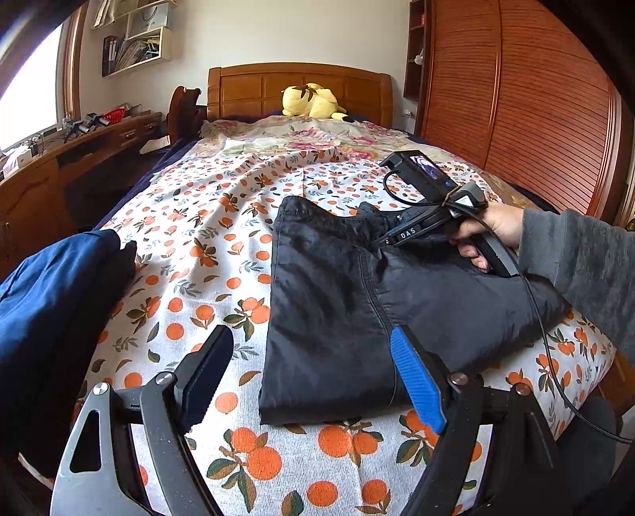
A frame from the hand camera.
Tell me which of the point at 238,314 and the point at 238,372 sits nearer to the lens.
the point at 238,372
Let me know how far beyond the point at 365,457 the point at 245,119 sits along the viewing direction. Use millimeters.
1251 mm
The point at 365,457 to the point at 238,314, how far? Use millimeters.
192 mm
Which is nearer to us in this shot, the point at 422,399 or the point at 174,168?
the point at 422,399
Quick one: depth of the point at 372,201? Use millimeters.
535 mm
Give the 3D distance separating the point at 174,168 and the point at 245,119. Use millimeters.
938 mm
